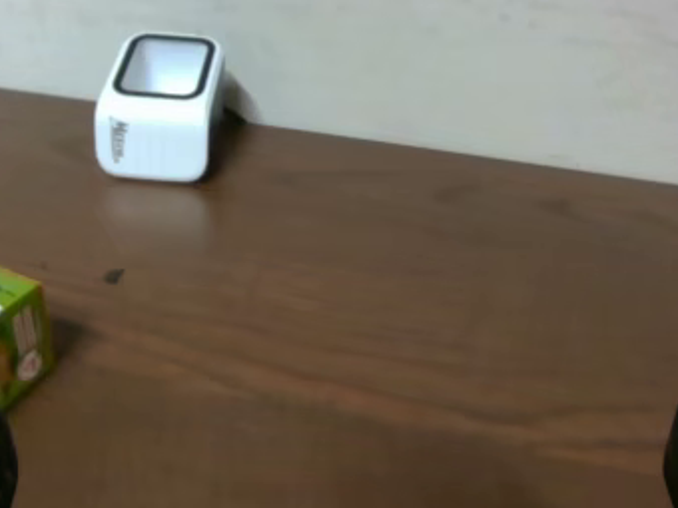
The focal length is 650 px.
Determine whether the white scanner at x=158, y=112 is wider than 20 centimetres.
nope
